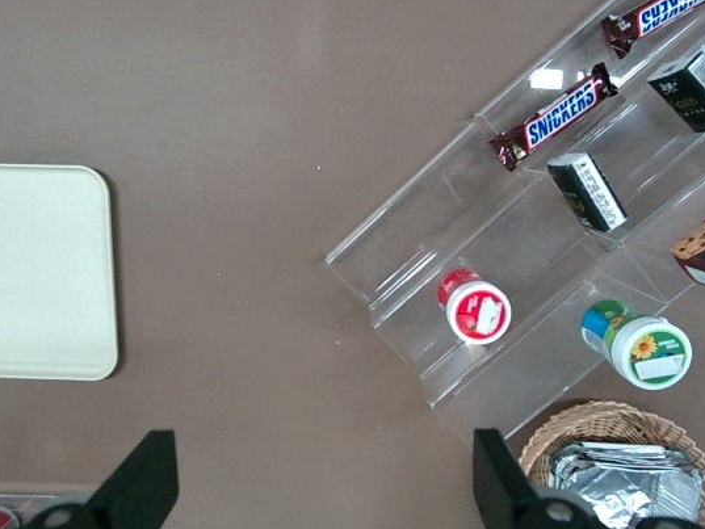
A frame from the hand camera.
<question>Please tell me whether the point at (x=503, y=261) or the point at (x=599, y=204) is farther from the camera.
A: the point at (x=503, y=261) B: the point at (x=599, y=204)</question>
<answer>A</answer>
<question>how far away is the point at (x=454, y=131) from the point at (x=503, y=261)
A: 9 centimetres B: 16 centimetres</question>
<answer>B</answer>
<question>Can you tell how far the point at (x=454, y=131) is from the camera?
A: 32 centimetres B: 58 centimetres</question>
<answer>B</answer>
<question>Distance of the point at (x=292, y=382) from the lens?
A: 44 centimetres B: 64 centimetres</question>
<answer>B</answer>
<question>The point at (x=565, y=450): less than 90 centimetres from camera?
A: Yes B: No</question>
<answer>A</answer>
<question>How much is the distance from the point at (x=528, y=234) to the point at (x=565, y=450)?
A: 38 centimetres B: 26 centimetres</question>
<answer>B</answer>
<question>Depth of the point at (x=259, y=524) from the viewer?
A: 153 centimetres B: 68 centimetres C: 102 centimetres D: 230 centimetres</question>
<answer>B</answer>
